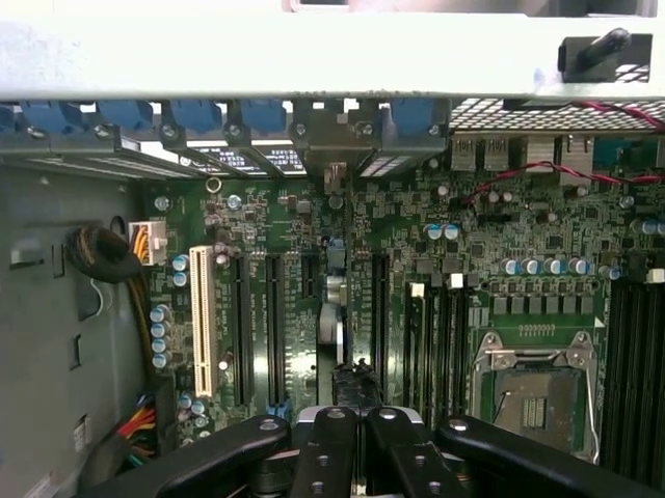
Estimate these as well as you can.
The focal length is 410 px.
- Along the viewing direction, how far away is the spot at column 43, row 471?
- 16.2 centimetres.
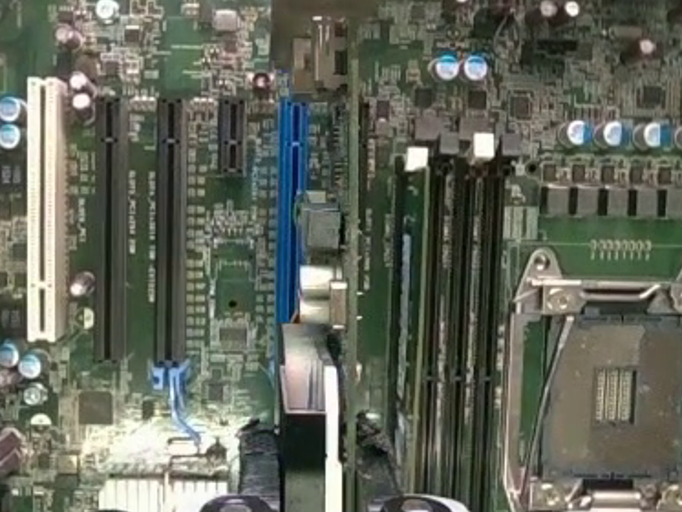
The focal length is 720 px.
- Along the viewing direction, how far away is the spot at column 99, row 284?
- 23.8 centimetres.
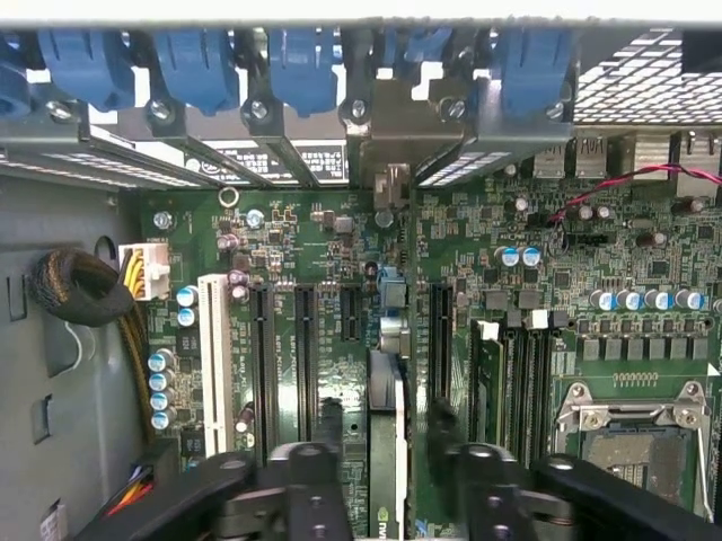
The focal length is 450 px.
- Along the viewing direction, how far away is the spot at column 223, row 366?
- 19.8 centimetres.
